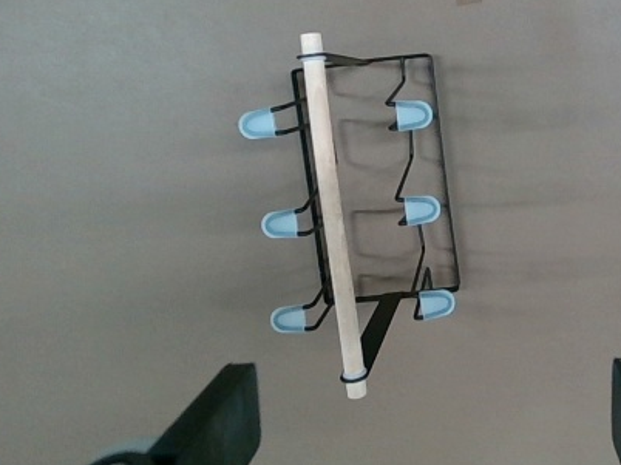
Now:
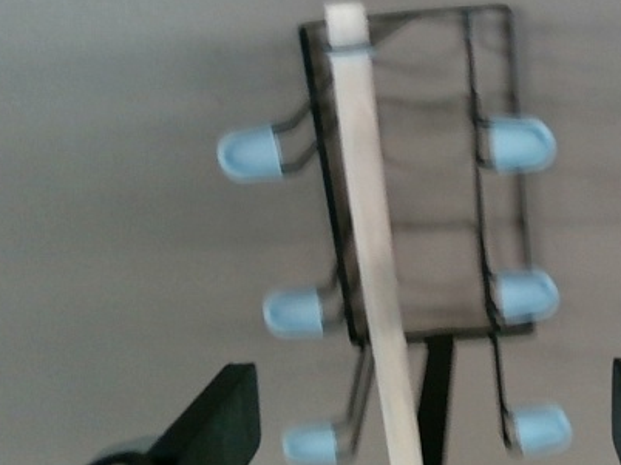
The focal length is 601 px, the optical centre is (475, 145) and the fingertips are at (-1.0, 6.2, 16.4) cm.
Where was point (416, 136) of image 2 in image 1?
[370, 145]
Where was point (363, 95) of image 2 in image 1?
[319, 80]
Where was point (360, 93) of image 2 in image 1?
[318, 79]
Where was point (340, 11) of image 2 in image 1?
[307, 36]
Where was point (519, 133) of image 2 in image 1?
[412, 108]
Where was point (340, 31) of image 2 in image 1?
[307, 47]
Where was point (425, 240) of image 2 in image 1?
[379, 222]
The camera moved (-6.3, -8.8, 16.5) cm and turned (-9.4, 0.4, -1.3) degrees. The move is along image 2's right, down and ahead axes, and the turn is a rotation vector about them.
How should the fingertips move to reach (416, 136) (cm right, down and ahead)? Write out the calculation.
Match in image 1: (370, 145)
Lens distortion: small
Without the rotation = (370, 145) rotated by (9.4, -0.4, 1.3) degrees = (365, 43)
Disparity in y = 43 - 136 = -93 px
Pixels from centre = 43 - 145 = -102 px
Depth = (focal length × move down - pixels from centre × move ahead) / disparity = (601 × (-8.8) - (-102) × 16.5) / (-93) = (-5288.8 - (-1683)) / (-93) = -3605.8 / (-93) = 38.8 cm
Right of the camera = (x - centre x) × depth / focal length = (416 - 475) × 38.8 / 601 = -3.8 cm
Down from the camera = (y - centre y) × depth / focal length = (136 - 145) × 38.8 / 601 = -0.6 cm
Offset = (right, down, depth) - fingertips = (-3.8, -0.6, 38.8) - (-1.0, 6.2, 16.4) = (-2.8, -6.8, 22.4) cm
Would the fingertips close on that exact spot? no
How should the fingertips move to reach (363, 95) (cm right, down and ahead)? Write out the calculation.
Match in image 1: (319, 80)
Lens distortion: small
Without the rotation = (319, 80) rotated by (9.4, -0.4, 1.3) degrees = (312, -26)
Disparity in y = -26 - 95 = -121 px
Pixels from centre = -26 - 145 = -171 px
Depth = (focal length × move down - pixels from centre × move ahead) / disparity = (601 × (-8.8) - (-171) × 16.5) / (-121) = (-5288.8 - (-2821.5)) / (-121) = -2467.3 / (-121) = 20.4 cm
Right of the camera = (x - centre x) × depth / focal length = (363 - 475) × 20.4 / 601 = -3.8 cm
Down from the camera = (y - centre y) × depth / focal length = (95 - 145) × 20.4 / 601 = -1.7 cm
Offset = (right, down, depth) - fingertips = (-3.8, -1.7, 20.4) - (-1.0, 6.2, 16.4) = (-2.8, -7.9, 4.0) cm
Would the fingertips close on that exact spot? no
